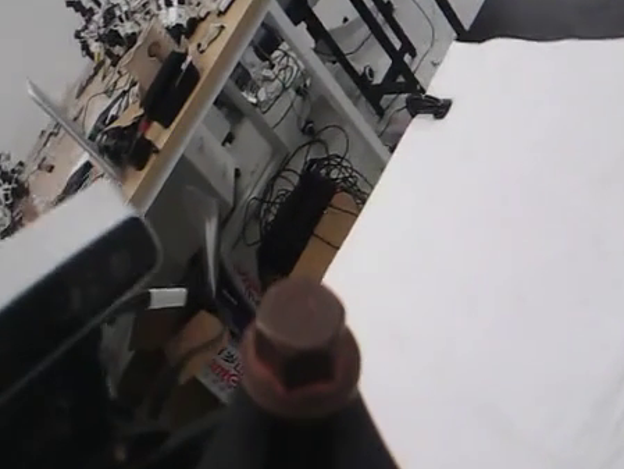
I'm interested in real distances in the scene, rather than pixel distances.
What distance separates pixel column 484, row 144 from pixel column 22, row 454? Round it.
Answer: About 0.51m.
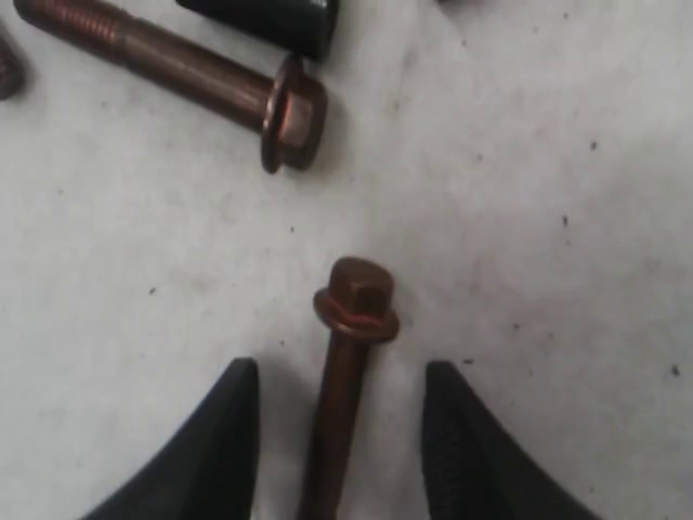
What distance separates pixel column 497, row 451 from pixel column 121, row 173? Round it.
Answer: About 0.09m.
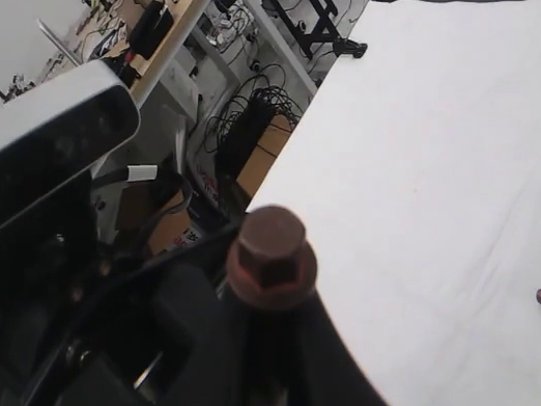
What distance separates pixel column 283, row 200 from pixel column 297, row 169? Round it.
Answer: About 0.04m.
